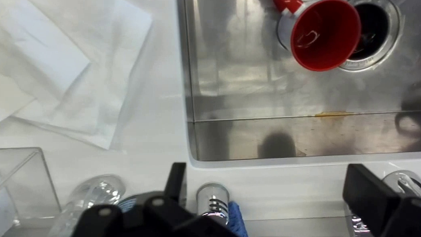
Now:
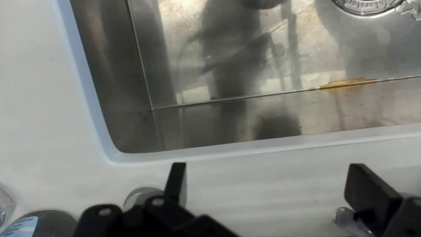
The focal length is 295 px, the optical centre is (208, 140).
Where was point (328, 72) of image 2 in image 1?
[321, 105]
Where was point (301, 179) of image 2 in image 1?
[306, 183]
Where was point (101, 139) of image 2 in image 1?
[189, 153]
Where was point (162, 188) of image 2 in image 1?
[221, 184]
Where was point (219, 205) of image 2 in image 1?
[255, 196]
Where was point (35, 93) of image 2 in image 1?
[155, 125]
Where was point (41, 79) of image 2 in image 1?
[161, 118]
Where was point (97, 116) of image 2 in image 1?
[188, 139]
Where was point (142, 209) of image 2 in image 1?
on the gripper
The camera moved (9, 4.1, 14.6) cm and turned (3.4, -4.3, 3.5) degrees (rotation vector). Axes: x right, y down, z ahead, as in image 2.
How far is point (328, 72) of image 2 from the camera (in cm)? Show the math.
In image 1: (321, 105)
Lens distortion: small
With the camera's turn undone = (321, 105) rotated by (-3.4, 4.3, -3.5) degrees = (344, 114)
Parallax in y = 114 - 72 = 42 px
Pixels from centre = 114 - 140 = -26 px
Depth = (focal length · move down - pixels from centre · move ahead) / parallax = (295 · 4.1 - (-26) · 14.6) / 42 = (1209.5 - (-379.6)) / 42 = 1589.1 / 42 = 37.8 cm
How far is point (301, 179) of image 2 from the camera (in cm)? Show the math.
In image 1: (306, 183)
Lens distortion: small
With the camera's turn undone = (306, 183) rotated by (-3.4, 4.3, -3.5) degrees = (336, 196)
Parallax in x = 336 - 301 = 35 px
Pixels from centre = 336 - 208 = 128 px
Depth = (focal length · move right - pixels from centre · move ahead) / parallax = (295 · 9 - 128 · 14.6) / 35 = (2655 - 1868.8) / 35 = 786.2 / 35 = 22.5 cm
